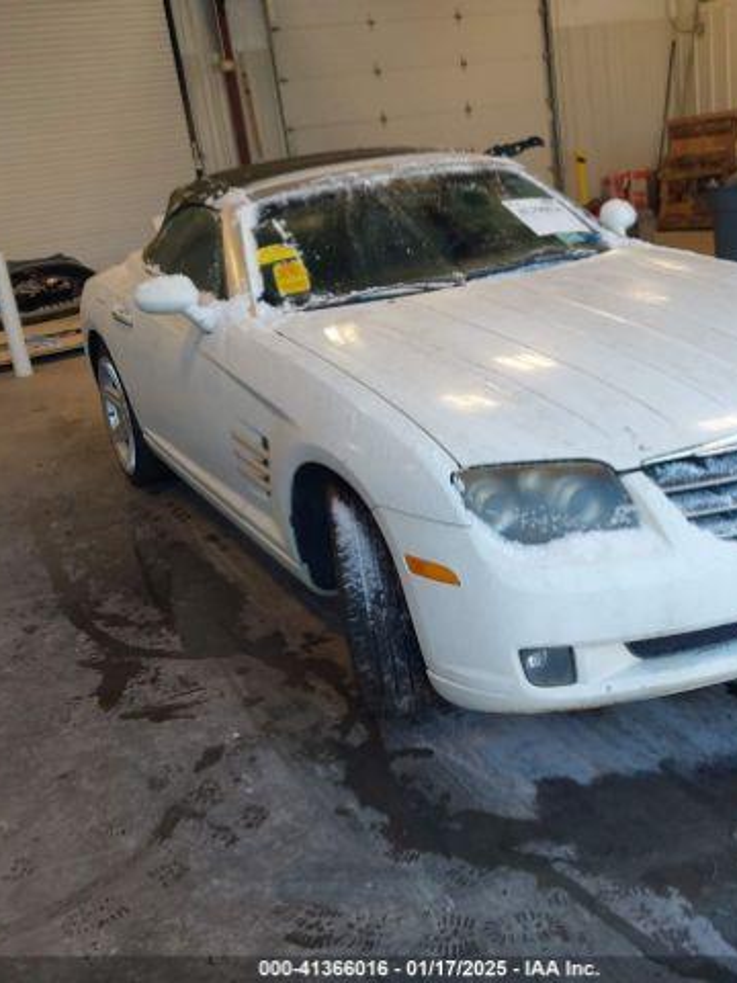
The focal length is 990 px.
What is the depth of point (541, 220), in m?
3.379
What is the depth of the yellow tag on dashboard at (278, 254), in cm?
298.8
